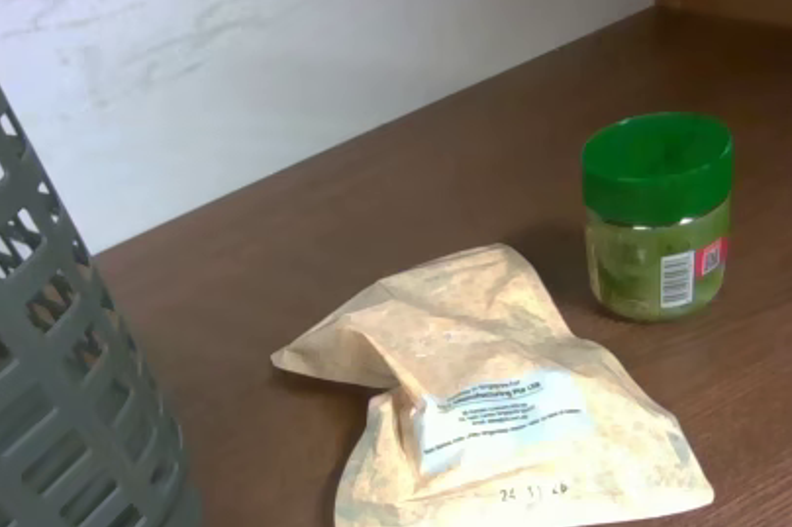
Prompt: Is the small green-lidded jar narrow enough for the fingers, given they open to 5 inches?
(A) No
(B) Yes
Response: (B)

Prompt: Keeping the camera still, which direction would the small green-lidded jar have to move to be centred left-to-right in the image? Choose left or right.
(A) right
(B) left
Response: (B)

